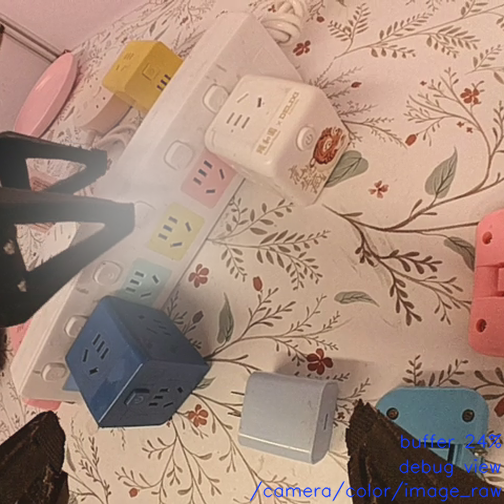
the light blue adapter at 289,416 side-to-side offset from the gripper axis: 4.1 centimeters right.
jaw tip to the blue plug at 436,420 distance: 10.7 centimeters.
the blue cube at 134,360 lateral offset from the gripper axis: 3.6 centimeters left.
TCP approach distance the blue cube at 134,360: 7.7 centimeters.
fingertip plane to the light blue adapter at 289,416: 4.3 centimeters.
